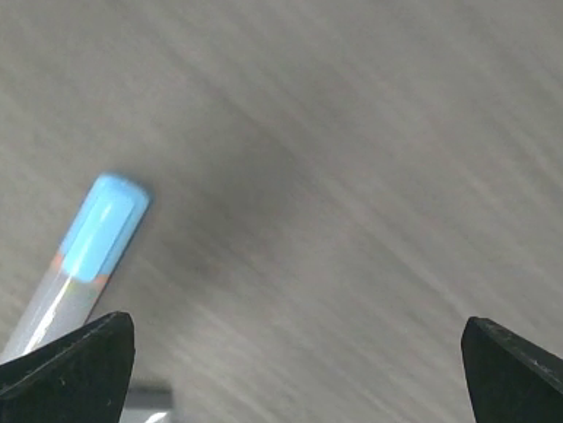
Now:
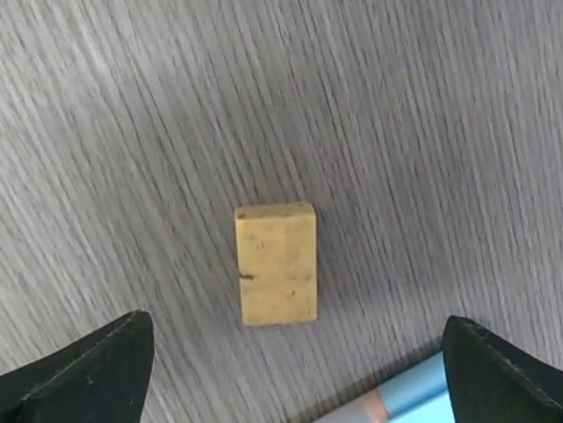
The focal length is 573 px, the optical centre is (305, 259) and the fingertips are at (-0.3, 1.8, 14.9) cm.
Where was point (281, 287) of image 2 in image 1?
out of view
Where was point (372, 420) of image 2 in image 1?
[57, 269]
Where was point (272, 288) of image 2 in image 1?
out of view
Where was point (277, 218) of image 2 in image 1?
out of view
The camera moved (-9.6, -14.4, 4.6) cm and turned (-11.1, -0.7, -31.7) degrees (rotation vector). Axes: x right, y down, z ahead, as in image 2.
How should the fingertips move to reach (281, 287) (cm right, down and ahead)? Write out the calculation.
In image 1: out of view, so can't triangulate
Depth: about 16.0 cm
Right of the camera = (x - centre x) * depth / focal length = (281 - 305) * 16.0 / 573 = -0.7 cm
Down from the camera = (y - centre y) * depth / focal length = (287 - 259) * 16.0 / 573 = 0.8 cm
Offset = (right, down, depth) - fingertips = (-0.7, 0.8, 16.0) - (-0.3, 1.8, 14.9) = (-0.4, -1.0, 1.1) cm
If I closed now, would that point be between the fingertips? maybe
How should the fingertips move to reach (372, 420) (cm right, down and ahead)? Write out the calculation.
In image 1: (57, 269)
Lens distortion: small
With the camera's turn undone = (57, 269) rotated by (11.1, 0.7, 31.7) degrees = (119, 27)
Parallax in y = 27 - 420 = -393 px
Pixels from centre = 27 - 259 = -232 px
Depth = (focal length * move down - pixels from centre * move ahead) / parallax = (573 * (-14.4) - (-232) * 4.6) / (-393) = (-8251.2 - (-1067.2)) / (-393) = -7184 / (-393) = 18.3 cm
Right of the camera = (x - centre x) * depth / focal length = (372 - 305) * 18.3 / 573 = 2.1 cm
Down from the camera = (y - centre y) * depth / focal length = (420 - 259) * 18.3 / 573 = 5.1 cm
Offset = (right, down, depth) - fingertips = (2.1, 5.1, 18.3) - (-0.3, 1.8, 14.9) = (2.4, 3.3, 3.4) cm
If I closed now, would that point be between the fingertips? no
